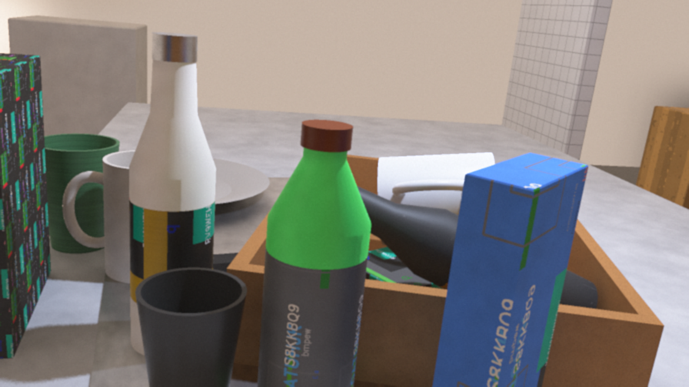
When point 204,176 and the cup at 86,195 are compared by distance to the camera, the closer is point 204,176.
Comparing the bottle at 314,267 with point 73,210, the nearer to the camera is the bottle at 314,267.
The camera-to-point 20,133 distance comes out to 0.450 meters.
